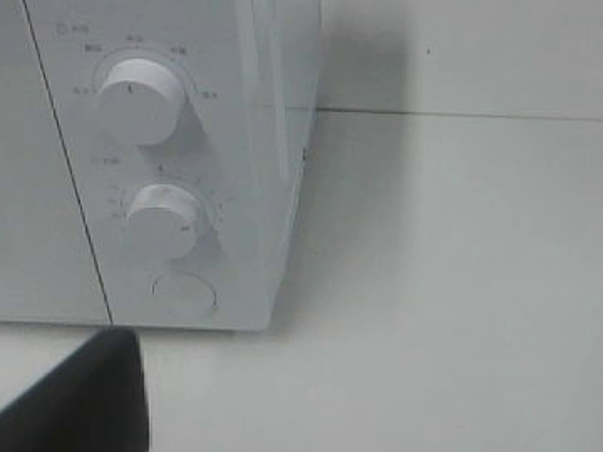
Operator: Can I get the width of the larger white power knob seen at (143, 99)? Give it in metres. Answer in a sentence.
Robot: For the larger white power knob seen at (143, 99), the width is 0.035 m.
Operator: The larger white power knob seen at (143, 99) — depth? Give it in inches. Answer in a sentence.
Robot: The z-distance from the camera to the larger white power knob seen at (143, 99) is 14.7 in.
